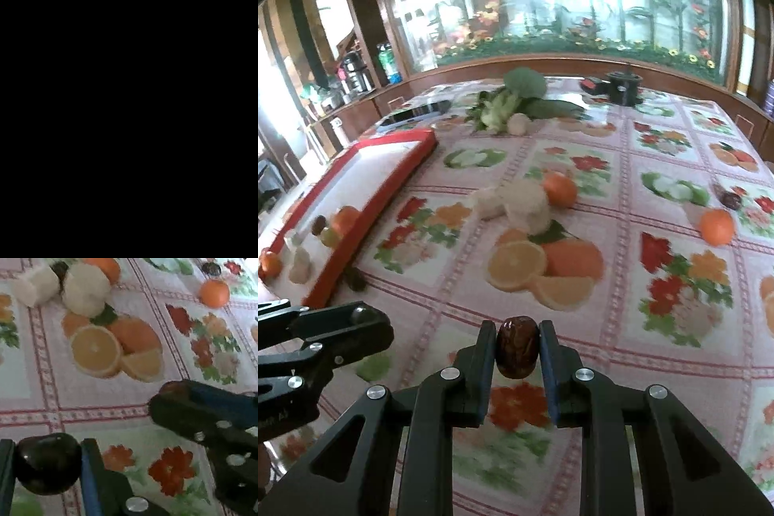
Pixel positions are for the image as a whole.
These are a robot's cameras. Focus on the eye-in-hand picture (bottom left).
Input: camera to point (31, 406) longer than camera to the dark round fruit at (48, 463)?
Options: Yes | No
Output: Yes
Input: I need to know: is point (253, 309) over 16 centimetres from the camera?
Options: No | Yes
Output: Yes
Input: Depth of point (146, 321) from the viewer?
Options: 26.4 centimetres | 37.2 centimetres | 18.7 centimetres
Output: 26.4 centimetres
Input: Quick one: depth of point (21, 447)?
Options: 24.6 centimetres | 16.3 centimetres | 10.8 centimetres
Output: 10.8 centimetres
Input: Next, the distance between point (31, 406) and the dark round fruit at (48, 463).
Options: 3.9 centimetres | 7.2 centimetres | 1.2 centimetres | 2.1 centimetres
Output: 7.2 centimetres
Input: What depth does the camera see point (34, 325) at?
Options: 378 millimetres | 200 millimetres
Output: 200 millimetres
